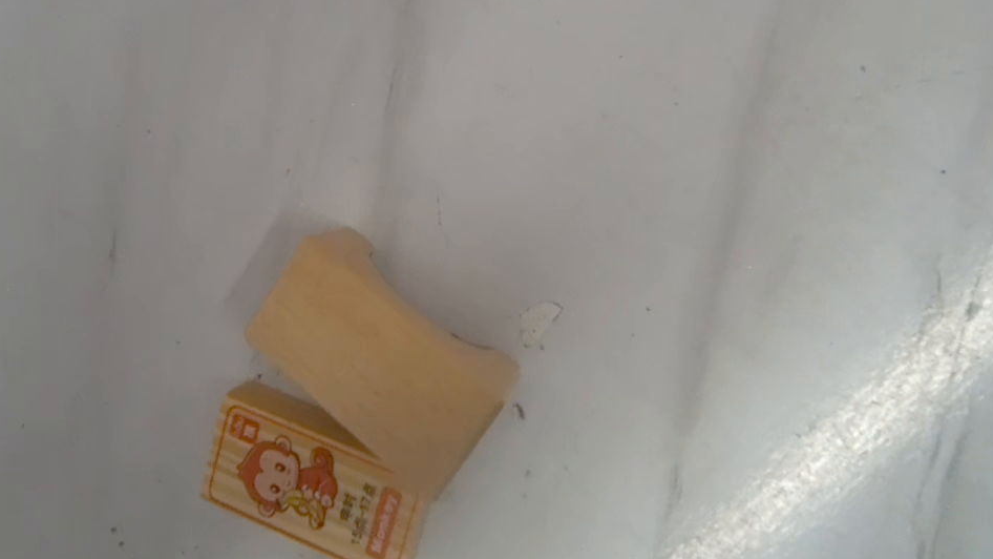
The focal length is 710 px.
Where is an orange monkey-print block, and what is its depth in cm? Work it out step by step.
Position in the image: (296, 474)
Opposite edges: (217, 433), (419, 525)
Span in pixels = sqrt((419 - 217)**2 + (525 - 433)**2) = 222 px
Actual span ~ 5.9 cm
Distance = focal length * actual span / span in pixels = 710 * 5.9 / 222 = 18.9 cm
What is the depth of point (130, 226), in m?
0.210
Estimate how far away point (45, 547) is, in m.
0.222
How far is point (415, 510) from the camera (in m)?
0.179
